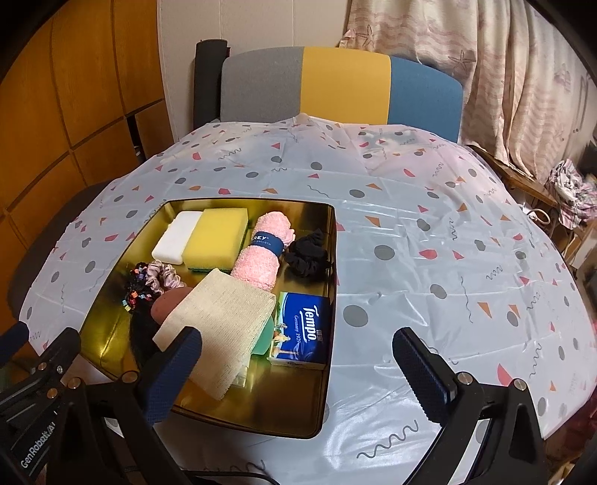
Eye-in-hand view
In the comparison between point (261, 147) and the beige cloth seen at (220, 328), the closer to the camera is the beige cloth seen at (220, 328).
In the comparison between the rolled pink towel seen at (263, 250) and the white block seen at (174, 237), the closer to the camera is the rolled pink towel.
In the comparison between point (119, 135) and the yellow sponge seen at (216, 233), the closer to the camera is the yellow sponge seen at (216, 233).
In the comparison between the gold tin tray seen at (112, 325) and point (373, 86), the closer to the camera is the gold tin tray seen at (112, 325).
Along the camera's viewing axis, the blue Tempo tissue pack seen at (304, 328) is 20.8 cm out.
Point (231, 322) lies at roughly 18.4 cm from the camera.
